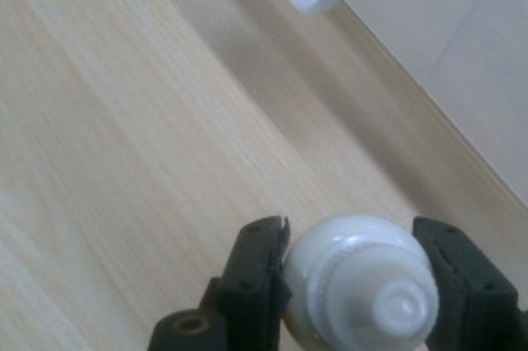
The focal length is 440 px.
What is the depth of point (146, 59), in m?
0.18
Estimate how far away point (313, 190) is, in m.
0.17
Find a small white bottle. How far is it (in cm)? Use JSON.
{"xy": [361, 311], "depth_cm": 7.0}
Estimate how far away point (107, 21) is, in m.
0.18
